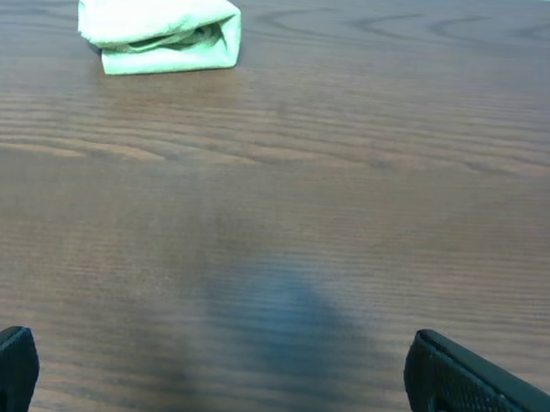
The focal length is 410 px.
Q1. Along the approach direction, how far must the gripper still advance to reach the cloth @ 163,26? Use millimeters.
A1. 323 millimeters in the pointing direction.

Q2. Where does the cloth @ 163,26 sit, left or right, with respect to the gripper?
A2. Left, judging by the image.

